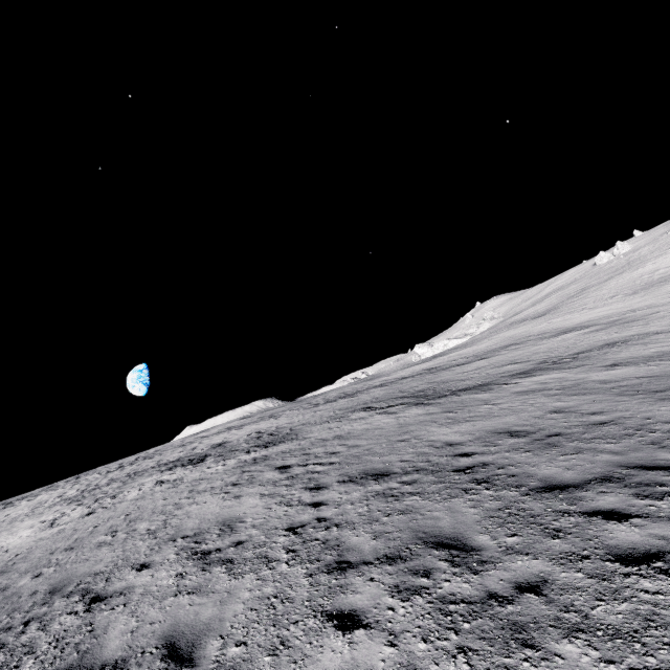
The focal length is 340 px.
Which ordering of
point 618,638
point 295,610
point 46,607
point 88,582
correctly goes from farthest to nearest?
point 88,582, point 46,607, point 295,610, point 618,638

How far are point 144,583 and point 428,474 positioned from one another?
6.58 metres

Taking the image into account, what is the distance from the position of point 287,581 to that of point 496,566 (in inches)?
128

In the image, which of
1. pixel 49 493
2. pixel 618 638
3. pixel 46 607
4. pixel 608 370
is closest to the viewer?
pixel 618 638

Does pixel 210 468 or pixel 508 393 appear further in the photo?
pixel 210 468

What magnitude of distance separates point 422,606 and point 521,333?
43995mm

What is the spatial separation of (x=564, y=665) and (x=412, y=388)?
2323 centimetres

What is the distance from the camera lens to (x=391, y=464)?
9.88 metres

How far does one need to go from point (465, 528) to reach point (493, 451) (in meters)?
3.68

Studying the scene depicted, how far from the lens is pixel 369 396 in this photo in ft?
97.5

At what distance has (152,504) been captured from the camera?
13.8m

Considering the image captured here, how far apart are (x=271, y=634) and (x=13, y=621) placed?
6.66m

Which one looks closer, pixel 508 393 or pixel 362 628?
pixel 362 628

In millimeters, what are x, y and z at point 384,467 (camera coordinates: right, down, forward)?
(1447, 3854, 9750)

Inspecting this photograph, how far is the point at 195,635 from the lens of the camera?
4832 mm

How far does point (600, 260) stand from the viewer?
7656 centimetres

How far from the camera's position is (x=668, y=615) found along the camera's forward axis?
10.7ft

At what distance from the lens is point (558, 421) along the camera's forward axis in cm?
980

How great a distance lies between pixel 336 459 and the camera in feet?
39.5

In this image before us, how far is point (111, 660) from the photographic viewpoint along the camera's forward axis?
4820 millimetres

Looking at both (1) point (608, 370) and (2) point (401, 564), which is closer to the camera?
(2) point (401, 564)

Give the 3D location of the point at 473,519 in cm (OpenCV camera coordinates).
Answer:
(241, 321, 582)

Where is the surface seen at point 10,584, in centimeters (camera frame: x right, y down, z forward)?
(-900, 693, 930)
